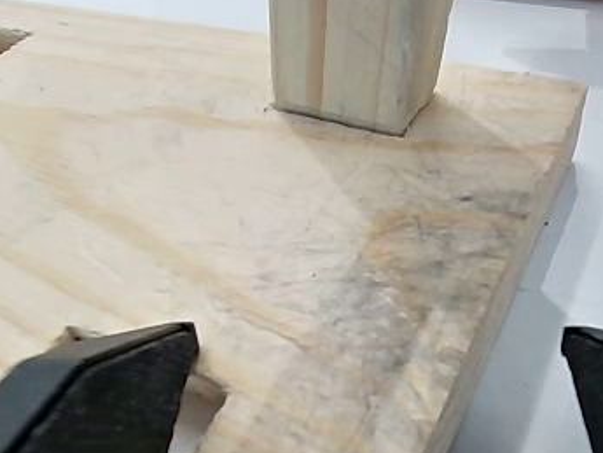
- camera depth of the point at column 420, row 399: 8.3cm
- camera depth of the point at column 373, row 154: 12.8cm
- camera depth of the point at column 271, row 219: 12.0cm
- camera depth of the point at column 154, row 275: 11.5cm
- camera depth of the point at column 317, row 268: 10.8cm
